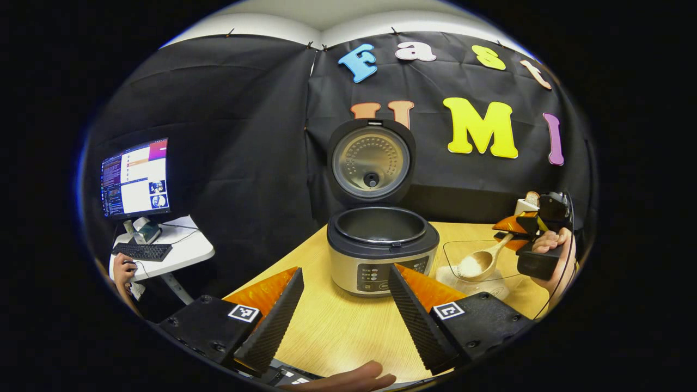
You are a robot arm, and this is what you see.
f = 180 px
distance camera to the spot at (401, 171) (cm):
43.2
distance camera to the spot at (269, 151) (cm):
79.1
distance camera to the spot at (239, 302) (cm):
7.1
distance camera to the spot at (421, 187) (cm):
68.7
